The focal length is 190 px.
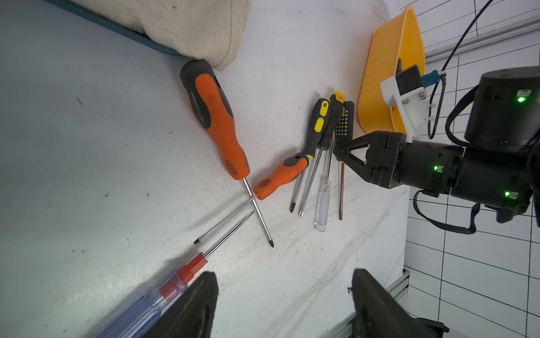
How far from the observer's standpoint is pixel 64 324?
4.85 inches

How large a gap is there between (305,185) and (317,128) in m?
0.079

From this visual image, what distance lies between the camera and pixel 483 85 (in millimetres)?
168

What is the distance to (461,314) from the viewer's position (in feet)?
1.826

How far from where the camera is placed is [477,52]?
23.49 inches

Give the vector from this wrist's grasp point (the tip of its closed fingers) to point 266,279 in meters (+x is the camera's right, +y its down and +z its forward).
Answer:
(-0.014, 0.080, 0.143)

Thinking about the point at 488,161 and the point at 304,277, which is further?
the point at 304,277

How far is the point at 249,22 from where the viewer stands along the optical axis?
0.204 m

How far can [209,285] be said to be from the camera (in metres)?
0.078

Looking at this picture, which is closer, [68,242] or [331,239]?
[68,242]

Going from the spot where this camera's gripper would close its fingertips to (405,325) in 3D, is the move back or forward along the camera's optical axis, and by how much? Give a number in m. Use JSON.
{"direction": "back", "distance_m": 0.034}

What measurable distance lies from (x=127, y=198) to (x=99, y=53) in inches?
3.73

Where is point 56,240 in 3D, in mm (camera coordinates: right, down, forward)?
(-139, 42, 119)

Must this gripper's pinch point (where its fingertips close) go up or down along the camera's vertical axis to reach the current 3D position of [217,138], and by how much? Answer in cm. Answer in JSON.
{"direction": "up", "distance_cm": 7.6}

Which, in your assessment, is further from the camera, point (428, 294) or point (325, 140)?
point (428, 294)

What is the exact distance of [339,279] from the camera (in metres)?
0.360

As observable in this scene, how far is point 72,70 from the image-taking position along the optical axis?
120mm

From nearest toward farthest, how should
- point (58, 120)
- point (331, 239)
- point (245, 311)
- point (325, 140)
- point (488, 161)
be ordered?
1. point (58, 120)
2. point (488, 161)
3. point (245, 311)
4. point (325, 140)
5. point (331, 239)

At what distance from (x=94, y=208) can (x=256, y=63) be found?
0.621 ft

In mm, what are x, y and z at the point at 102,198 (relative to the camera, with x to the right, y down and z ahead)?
(-123, 19, 132)

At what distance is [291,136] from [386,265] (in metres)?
0.495

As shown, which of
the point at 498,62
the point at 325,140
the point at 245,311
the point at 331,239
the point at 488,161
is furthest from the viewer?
the point at 498,62

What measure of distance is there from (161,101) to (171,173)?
0.181 feet

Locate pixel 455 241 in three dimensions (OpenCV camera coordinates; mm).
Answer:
(550, 209, 585)

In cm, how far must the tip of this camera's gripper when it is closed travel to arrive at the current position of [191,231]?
11.2

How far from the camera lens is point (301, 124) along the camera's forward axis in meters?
0.268

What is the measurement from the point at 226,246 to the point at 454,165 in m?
0.250
